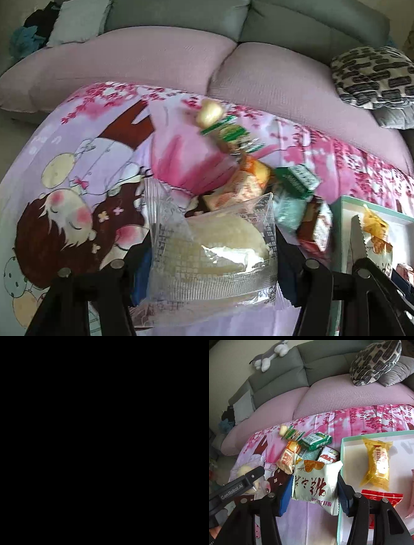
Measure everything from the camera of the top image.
distance from camera to the cartoon-print cloth at pixel (68, 163)	0.231m.
farther one between point (269, 274) and point (216, 187)	Point (216, 187).
point (143, 152) distance from viewpoint	0.259m.
3D dist the cartoon-print cloth at pixel (68, 163) to point (216, 187)	0.224m.
